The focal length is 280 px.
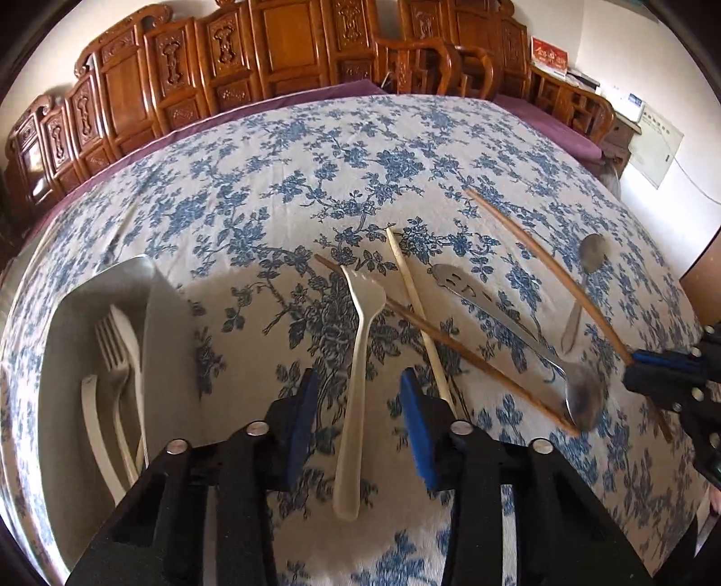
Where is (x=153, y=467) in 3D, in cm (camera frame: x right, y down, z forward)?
(-5.8, 4.5, 5.1)

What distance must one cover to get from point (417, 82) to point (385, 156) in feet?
1.968

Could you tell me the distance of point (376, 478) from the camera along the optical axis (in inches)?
4.69

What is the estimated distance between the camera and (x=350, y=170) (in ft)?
0.840

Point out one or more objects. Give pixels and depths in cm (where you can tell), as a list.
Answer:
- metal tray [166, 316]: 12.6 cm
- cream plastic fork [361, 316]
- smiley cut-out handle [487, 302]: 16.9 cm
- pale chopstick [415, 298]: 17.2 cm
- steel fork [110, 343]

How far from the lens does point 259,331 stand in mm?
163

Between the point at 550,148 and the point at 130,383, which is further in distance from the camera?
the point at 550,148

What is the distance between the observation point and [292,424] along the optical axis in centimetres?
7.9

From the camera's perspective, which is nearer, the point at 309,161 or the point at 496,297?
the point at 496,297

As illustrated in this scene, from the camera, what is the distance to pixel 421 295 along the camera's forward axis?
17.6 centimetres

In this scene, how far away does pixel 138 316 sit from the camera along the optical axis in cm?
16.4

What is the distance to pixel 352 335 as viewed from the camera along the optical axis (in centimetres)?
16.2

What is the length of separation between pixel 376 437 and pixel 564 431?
0.385 feet

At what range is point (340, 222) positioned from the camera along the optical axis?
212mm

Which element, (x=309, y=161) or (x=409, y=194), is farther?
(x=309, y=161)

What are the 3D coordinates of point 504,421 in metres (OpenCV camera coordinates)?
(0.081, 0.064, 0.131)

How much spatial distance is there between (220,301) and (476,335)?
0.561ft

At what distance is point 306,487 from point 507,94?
1.560 metres
